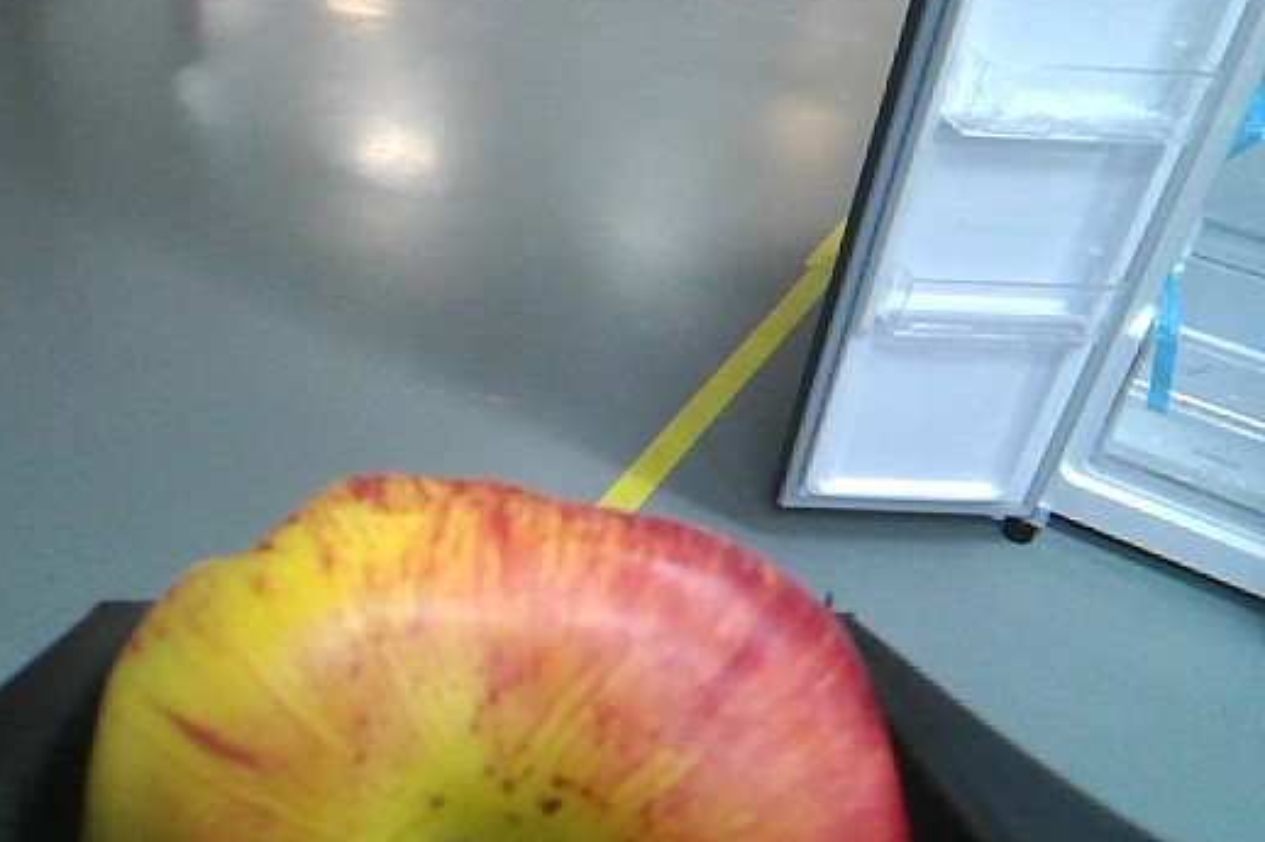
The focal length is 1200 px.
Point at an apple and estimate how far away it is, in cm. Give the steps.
Position in the image: (509, 728)
Endpoints: (94, 746), (887, 746)
Size in the image = 887 - 94 = 793 px
Real size ~ 5.8 cm
Distance = focal length * real size / size in the image = 1200 * 5.8 / 793 = 8.8 cm
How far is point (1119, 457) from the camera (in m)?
1.79
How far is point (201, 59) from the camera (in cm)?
305.6
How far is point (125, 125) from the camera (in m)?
2.73
